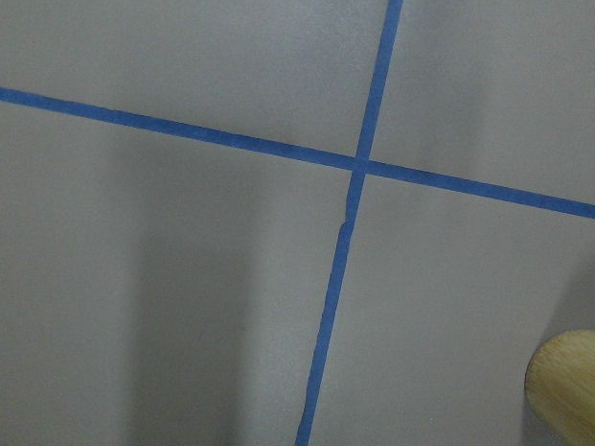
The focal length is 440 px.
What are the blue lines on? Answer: The blue lines are on the flat grey surface.
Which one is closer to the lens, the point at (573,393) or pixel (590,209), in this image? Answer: point at (573,393)
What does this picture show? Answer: A plain grey surface crossed by two blue lines, with part of a rounded, tan, wood-like object at the lower right edge.
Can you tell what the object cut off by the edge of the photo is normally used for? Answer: No, too little of it is in view to tell what it is for.
